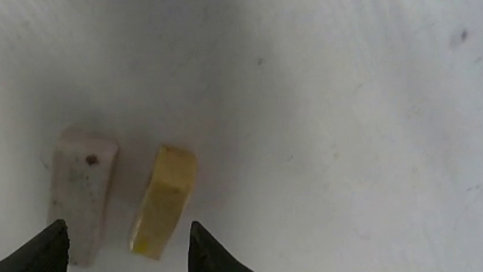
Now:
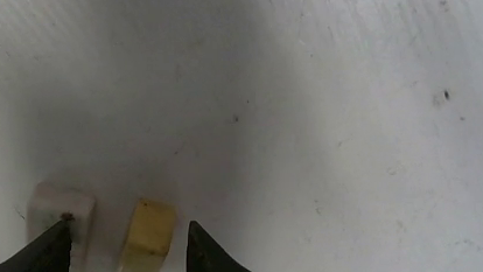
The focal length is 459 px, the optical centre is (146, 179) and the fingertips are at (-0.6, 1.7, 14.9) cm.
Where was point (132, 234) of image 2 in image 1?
[155, 175]
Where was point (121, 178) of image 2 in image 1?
[145, 122]
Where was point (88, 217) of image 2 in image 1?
[111, 162]
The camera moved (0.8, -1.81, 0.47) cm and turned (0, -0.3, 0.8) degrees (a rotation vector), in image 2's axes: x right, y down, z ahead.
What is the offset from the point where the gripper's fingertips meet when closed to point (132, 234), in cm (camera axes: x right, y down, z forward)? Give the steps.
In image 1: (155, 175)
Lens distortion: small
With the camera's turn undone = (155, 175) rotated by (0, 0.3, -0.8) degrees = (157, 175)
Disparity in y = 175 - 234 = -59 px
Pixels from centre = 175 - 179 = -4 px
Depth = (focal length · move down - pixels from centre · move ahead) / disparity = (459 · (-1.81) - (-4) · 0.47) / (-59) = (-830.79 - (-1.88)) / (-59) = -828.91 / (-59) = 14.0 cm
Right of the camera = (x - centre x) · depth / focal length = (132 - 146) · 14.0 / 459 = -0.4 cm
Down from the camera = (y - centre y) · depth / focal length = (234 - 179) · 14.0 / 459 = 1.7 cm
Offset = (right, down, depth) - fingertips = (-0.4, 1.7, 14.0) - (-0.6, 1.7, 14.9) = (0.2, 0.0, -0.9) cm
If I closed now, would that point be between the fingertips? yes
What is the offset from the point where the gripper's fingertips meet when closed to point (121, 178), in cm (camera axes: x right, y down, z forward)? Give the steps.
In image 1: (145, 122)
Lens distortion: small
With the camera's turn undone = (145, 122) rotated by (0, 0.3, -0.8) degrees = (147, 122)
Disparity in y = 122 - 178 = -56 px
Pixels from centre = 122 - 179 = -57 px
Depth = (focal length · move down - pixels from centre · move ahead) / disparity = (459 · (-1.81) - (-57) · 0.47) / (-56) = (-830.79 - (-26.79)) / (-56) = -804 / (-56) = 14.4 cm
Right of the camera = (x - centre x) · depth / focal length = (121 - 146) · 14.4 / 459 = -0.8 cm
Down from the camera = (y - centre y) · depth / focal length = (178 - 179) · 14.4 / 459 = 0.0 cm
Offset = (right, down, depth) - fingertips = (-0.8, 0.0, 14.4) - (-0.6, 1.7, 14.9) = (-0.2, -1.7, -0.5) cm
If I closed now, would that point be between the fingertips? maybe
